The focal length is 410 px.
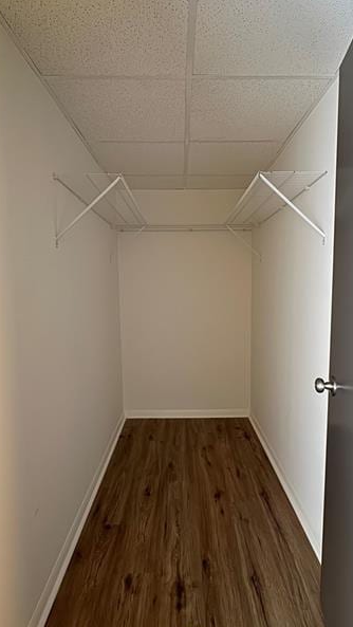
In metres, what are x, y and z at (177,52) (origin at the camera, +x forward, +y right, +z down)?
(1.52, 0.00, -0.98)

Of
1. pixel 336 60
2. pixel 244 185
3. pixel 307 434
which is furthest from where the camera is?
pixel 244 185

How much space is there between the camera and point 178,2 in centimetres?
126

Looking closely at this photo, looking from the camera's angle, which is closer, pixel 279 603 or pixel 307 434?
pixel 279 603

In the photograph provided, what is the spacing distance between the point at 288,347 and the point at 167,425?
65.3 inches

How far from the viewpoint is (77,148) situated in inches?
93.2

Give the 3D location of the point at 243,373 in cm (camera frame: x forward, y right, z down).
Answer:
(398, 66, 59)

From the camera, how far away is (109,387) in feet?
10.9

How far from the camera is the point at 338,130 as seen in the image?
1.44 m

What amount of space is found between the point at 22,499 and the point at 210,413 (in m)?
2.69

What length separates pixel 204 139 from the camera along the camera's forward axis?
95.7 inches

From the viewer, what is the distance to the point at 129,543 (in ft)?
7.02

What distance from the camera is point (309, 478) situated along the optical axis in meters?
2.17

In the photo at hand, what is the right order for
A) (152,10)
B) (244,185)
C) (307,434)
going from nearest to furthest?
1. (152,10)
2. (307,434)
3. (244,185)

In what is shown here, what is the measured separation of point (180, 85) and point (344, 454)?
162 centimetres

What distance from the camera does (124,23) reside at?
53.5 inches

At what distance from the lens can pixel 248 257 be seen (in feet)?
12.7

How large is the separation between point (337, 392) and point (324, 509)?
0.53 meters

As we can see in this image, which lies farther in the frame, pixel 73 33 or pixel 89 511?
pixel 89 511

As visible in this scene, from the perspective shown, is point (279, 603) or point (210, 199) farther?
point (210, 199)

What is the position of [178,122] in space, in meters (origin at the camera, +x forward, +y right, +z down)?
(2.17, 0.01, -1.02)

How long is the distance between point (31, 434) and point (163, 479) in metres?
1.49

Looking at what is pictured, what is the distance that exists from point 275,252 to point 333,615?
218cm
